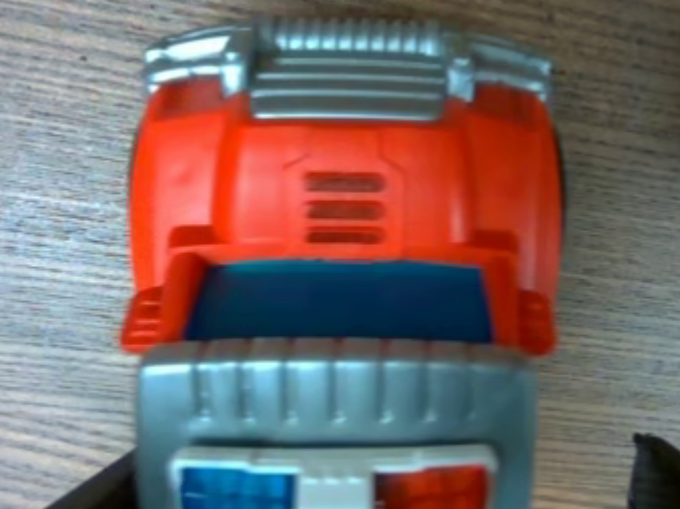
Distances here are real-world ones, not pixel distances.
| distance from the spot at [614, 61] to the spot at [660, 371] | 0.07 metres |
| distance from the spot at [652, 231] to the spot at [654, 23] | 0.04 metres |
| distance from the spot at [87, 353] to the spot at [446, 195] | 0.10 metres |
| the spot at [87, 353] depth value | 0.15 metres |
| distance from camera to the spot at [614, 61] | 0.11 metres |
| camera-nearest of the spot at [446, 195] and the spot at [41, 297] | The spot at [446, 195] |
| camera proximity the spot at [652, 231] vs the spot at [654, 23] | The spot at [654, 23] |
